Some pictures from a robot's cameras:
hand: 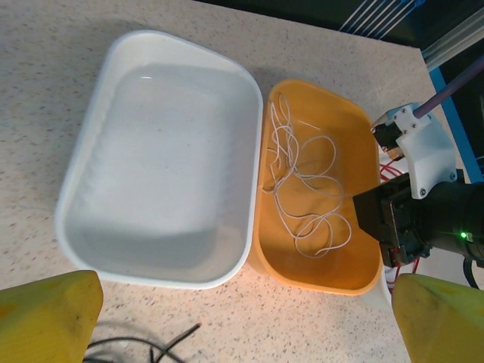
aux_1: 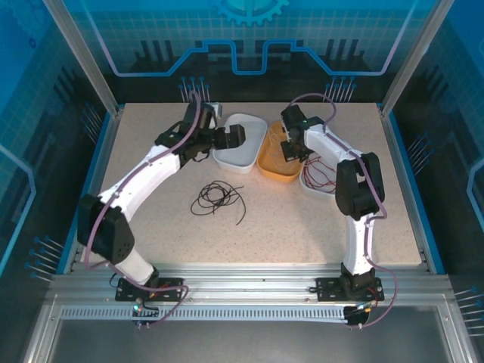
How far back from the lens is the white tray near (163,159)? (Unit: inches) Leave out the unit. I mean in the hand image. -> 12.9
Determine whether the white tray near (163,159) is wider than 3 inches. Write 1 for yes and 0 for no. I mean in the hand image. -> 1
